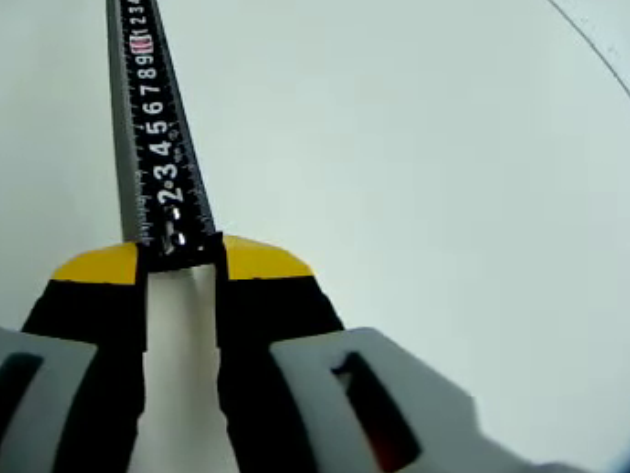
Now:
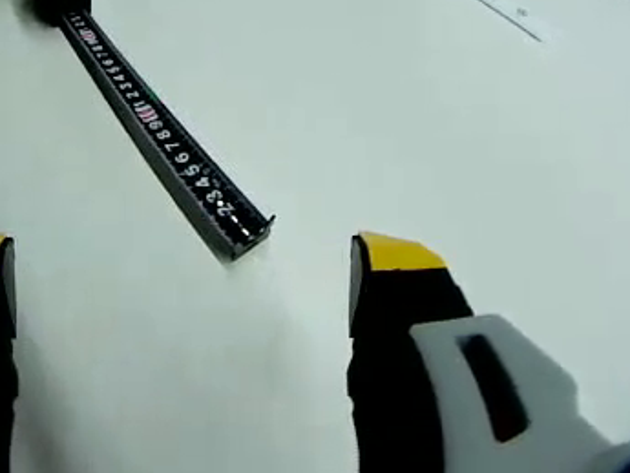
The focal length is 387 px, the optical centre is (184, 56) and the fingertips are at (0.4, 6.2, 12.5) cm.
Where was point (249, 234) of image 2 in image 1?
[183, 244]
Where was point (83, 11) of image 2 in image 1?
out of view
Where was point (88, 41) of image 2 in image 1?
out of view
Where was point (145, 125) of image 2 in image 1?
[130, 57]
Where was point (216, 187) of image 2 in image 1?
[174, 160]
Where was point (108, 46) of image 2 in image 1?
out of view
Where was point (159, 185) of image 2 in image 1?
[110, 135]
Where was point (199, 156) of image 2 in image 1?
[175, 112]
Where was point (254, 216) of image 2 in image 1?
[203, 221]
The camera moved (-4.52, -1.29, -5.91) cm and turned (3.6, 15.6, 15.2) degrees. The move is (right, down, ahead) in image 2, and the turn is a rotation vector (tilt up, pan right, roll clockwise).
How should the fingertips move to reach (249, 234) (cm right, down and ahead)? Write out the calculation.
Same point in image 1: (183, 244)
Lens distortion: significant, but it mostly cancels in the depth
With the camera's turn undone = (183, 244) rotated by (-3.6, -15.6, -15.2) degrees = (131, 287)
Shift in x = 131 - 249 = -118 px
Pixels from centre = 131 - 184 = -53 px
Depth = (focal length · move right - pixels from centre · move ahead) / shift = (387 · (-4.52) - (-53) · (-5.91)) / (-118) = (-1749.24 - 313.23) / (-118) = -2062.47 / (-118) = 17.5 cm
Right of the camera ≈ 3.2 cm
Down from the camera ≈ 8.8 cm
From the fingertips = (right, down, depth) - fingertips = (3.2, 8.8, 17.5) - (0.4, 6.2, 12.5) = (2.8, 2.6, 5.0) cm
Is that point where the fingertips would close? no
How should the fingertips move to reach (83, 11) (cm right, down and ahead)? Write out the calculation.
Same point in image 1: out of view, so can't triangulate
Depth by eye ≈ 32.3 cm
Right of the camera ≈ -8.7 cm
Down from the camera ≈ -3.9 cm
From the fingertips = (right, down, depth) - fingertips = (-8.7, -3.9, 32.3) - (0.4, 6.2, 12.5) = (-9.1, -10.1, 19.8) cm
Is that point where the fingertips would close? no
